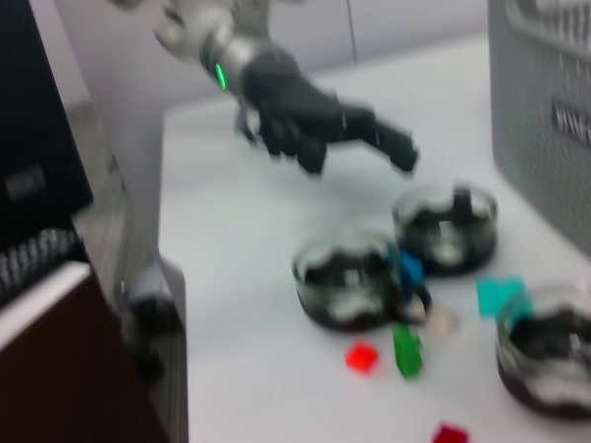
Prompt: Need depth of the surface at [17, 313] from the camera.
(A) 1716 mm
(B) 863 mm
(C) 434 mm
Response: B

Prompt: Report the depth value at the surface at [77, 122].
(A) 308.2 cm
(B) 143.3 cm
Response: A

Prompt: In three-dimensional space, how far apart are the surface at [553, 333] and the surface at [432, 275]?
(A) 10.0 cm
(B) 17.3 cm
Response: A

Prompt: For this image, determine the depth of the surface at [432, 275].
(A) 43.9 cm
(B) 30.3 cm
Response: A

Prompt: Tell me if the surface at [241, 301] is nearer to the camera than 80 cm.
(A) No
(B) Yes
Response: B

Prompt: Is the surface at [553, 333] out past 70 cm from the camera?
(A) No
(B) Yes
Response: A

